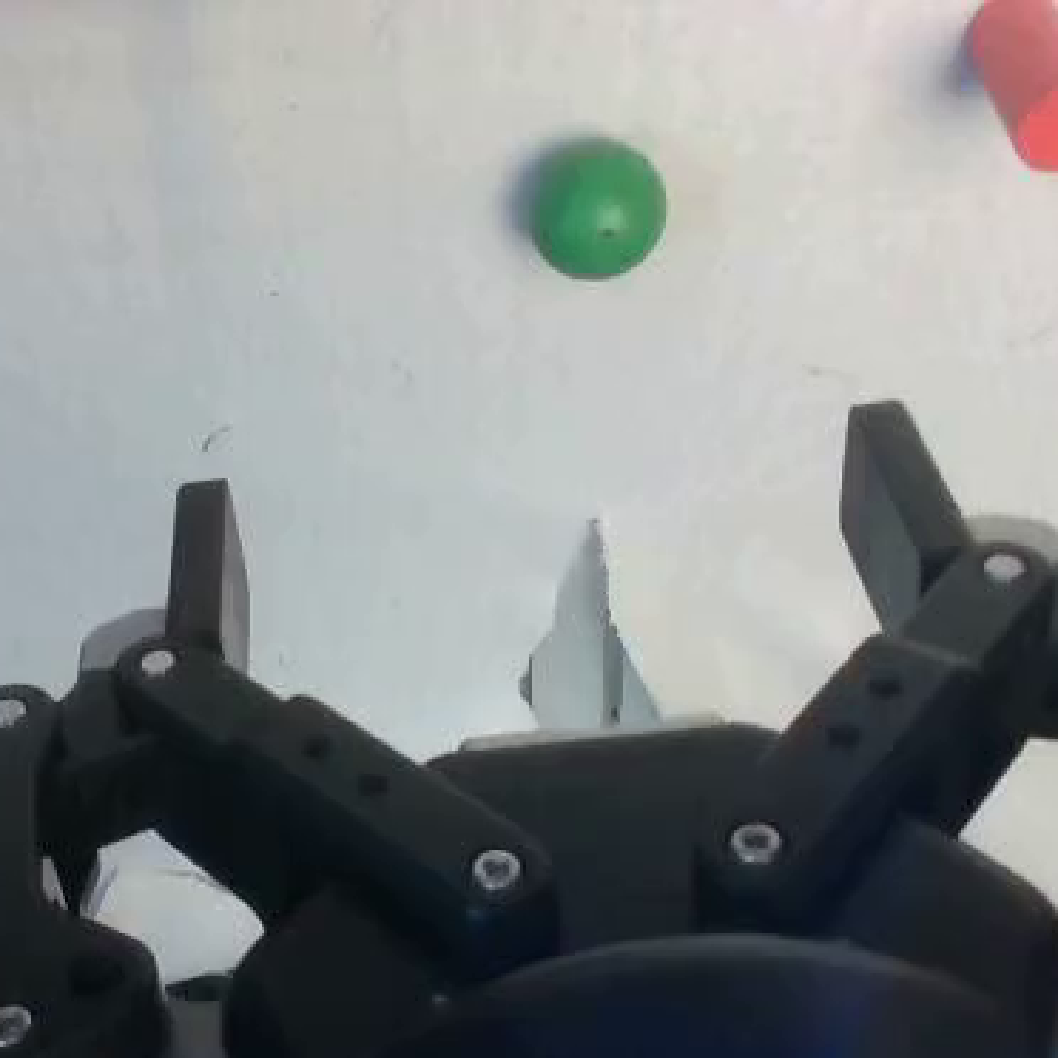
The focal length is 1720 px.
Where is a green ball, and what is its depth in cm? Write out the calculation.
Position in the image: (598, 197)
Opposite edges: (598, 137), (598, 277)
Apparent size = 277 - 137 = 140 px
Actual size ~ 4.3 cm
Distance from the camera = focal length * actual size / apparent size = 1720 * 4.3 / 140 = 52.8 cm
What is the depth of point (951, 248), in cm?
60.2
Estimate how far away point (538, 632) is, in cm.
74.5
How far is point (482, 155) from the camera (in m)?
0.574
